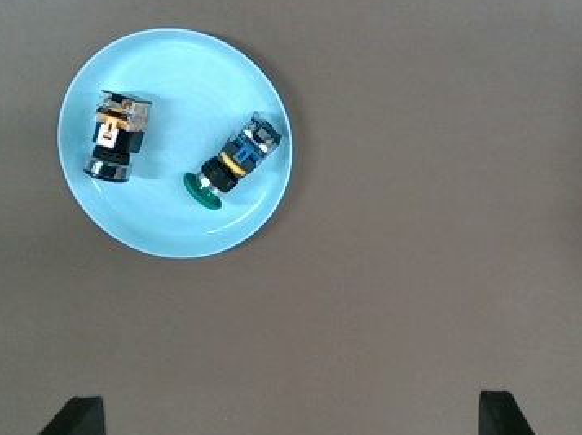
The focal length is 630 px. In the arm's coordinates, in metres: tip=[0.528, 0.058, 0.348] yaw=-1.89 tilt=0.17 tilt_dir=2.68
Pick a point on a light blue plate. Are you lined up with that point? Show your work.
Light blue plate: pixel (206, 87)
Spot straight below the gripper: (332, 133)
Gap right in the image ≈ -0.100 m
Gap up in the image ≈ 0.040 m
Image right, in the arm's axes = (cos(yaw), sin(yaw)) = (cos(-1.89), sin(-1.89)) = (-0.314, -0.949)
Image up, in the arm's axes = (-sin(yaw), cos(yaw)) = (0.949, -0.314)
Move = gap right × image right + gap up × image up = -0.100 × (-0.314, -0.949) + 0.040 × (0.949, -0.314) = (0.069, 0.082) m
New position = tip + move = (0.528, 0.058) + (0.069, 0.082) = (0.597, 0.140) m
Distance to move = √(0.069² + 0.082²) = 0.107 m
Lined up (within 0.02 m)? 0.107 ≥ 0.02, so no
